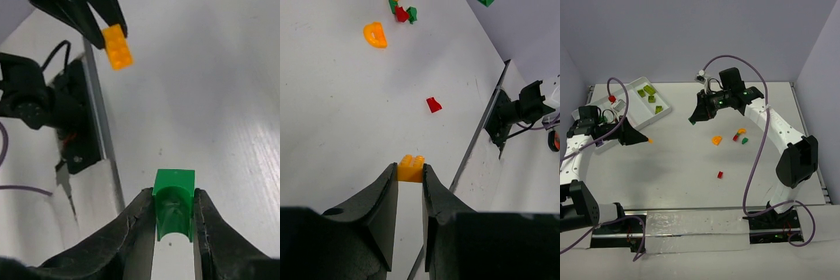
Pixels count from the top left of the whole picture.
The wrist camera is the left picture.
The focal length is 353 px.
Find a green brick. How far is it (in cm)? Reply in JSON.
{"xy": [173, 198], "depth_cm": 13.4}
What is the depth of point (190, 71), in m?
0.481
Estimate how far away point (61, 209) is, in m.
0.591
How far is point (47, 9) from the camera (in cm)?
26.7
